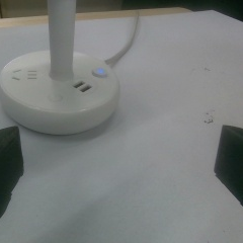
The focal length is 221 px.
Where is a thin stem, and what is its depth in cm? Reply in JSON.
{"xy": [62, 38], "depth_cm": 18.3}
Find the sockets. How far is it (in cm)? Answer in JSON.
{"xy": [82, 87], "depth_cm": 20.5}
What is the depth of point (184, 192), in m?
0.170
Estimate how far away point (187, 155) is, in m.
0.198
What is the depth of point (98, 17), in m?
0.480
